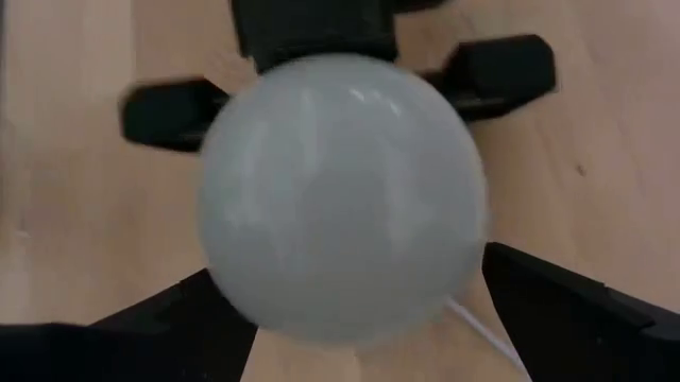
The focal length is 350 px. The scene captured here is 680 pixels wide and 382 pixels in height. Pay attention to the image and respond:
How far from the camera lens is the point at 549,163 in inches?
7.76

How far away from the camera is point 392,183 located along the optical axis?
0.06 metres

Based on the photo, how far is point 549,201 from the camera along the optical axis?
0.633ft

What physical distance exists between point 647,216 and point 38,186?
38.7 cm

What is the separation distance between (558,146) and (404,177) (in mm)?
178

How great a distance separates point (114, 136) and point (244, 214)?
0.773 feet

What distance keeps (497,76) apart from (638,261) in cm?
13.6

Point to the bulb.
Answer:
(340, 191)

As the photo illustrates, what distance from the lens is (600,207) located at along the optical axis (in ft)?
0.62

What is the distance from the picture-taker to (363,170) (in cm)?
6.2

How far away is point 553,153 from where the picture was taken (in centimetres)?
19.8

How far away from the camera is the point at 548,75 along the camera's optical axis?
12.9 cm

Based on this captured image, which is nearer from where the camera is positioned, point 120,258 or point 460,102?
point 460,102

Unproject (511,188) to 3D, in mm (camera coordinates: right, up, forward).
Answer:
(98, 3, 197)

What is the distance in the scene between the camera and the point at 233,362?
3.16 inches

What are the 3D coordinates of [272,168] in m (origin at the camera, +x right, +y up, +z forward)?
(-0.013, 0.005, 0.063)

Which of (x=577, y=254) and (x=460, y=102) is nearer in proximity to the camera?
(x=460, y=102)

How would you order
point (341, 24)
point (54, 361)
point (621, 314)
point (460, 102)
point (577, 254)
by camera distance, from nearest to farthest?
point (54, 361), point (621, 314), point (341, 24), point (460, 102), point (577, 254)
